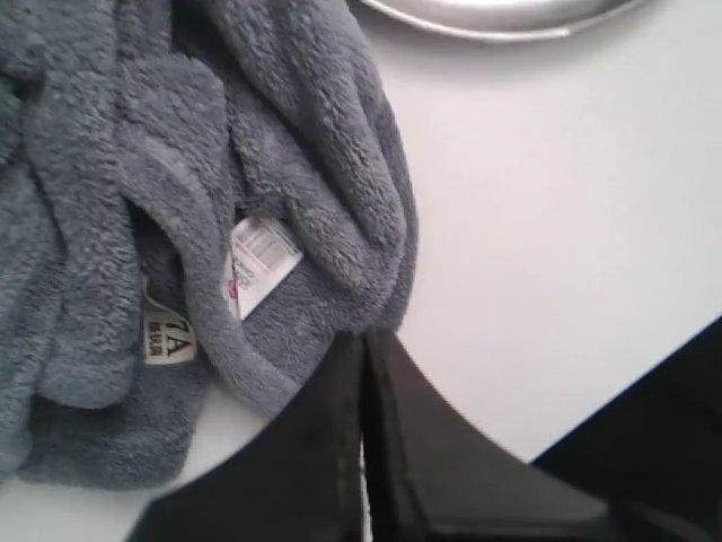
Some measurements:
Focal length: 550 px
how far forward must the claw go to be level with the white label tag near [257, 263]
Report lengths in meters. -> It's 0.117 m.
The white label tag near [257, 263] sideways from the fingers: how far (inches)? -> For the white label tag near [257, 263]: 1.8 in to the left.
